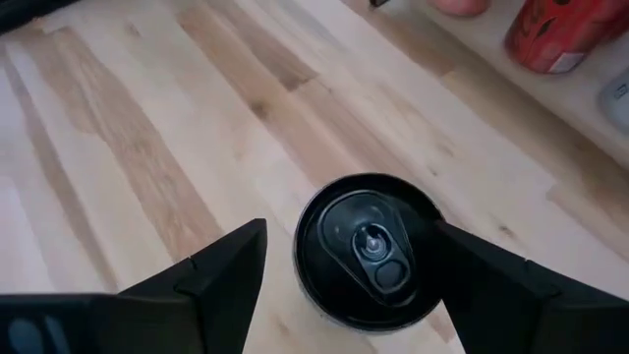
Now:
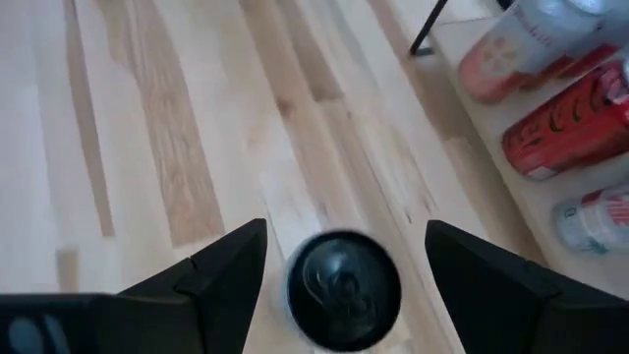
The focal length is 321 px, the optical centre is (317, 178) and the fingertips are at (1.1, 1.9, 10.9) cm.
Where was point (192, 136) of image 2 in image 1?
[174, 171]
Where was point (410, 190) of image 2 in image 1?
[423, 142]
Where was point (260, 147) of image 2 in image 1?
[248, 157]
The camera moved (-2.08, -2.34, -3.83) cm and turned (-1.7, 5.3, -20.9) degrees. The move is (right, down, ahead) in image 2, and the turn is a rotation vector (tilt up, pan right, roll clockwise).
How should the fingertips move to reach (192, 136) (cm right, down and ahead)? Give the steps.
Same point in image 1: (174, 171)
Lens distortion: small
With the camera's turn undone = (174, 171) rotated by (1.7, -5.3, 20.9) degrees = (151, 102)
Shift in x = 151 - 192 = -41 px
Pixels from centre = 151 - 317 = -166 px
Depth = (focal length * move right - pixels from centre * move ahead) / shift = (321 * (-2.08) - (-166) * (-3.83)) / (-41) = (-667.68 - 635.78) / (-41) = -1303.46 / (-41) = 31.8 cm
Right of the camera ≈ -12.5 cm
Down from the camera ≈ -4.3 cm
From the fingertips = (right, down, depth) - fingertips = (-12.5, -4.3, 31.8) - (1.1, 1.9, 10.9) = (-13.6, -6.2, 20.9) cm
Between the fingers? no
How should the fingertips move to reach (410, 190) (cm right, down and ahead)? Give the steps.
Same point in image 1: (423, 142)
Lens distortion: small
With the camera's turn undone = (423, 142) rotated by (1.7, -5.3, 20.9) degrees = (399, 168)
Shift in y = 168 - 190 = -22 px
Pixels from centre = 168 - 178 = -10 px
Depth = (focal length * move down - pixels from centre * move ahead) / shift = (321 * (-2.34) - (-10) * (-3.83)) / (-22) = (-751.14 - 38.3) / (-22) = -789.44 / (-22) = 35.9 cm
Right of the camera = (x - centre x) * depth / focal length = (410 - 317) * 35.9 / 321 = 10.4 cm
Down from the camera = (y - centre y) * depth / focal length = (190 - 178) * 35.9 / 321 = 1.3 cm
From the fingertips = (right, down, depth) - fingertips = (10.4, 1.3, 35.9) - (1.1, 1.9, 10.9) = (9.3, -0.6, 25.0) cm
Between the fingers? no
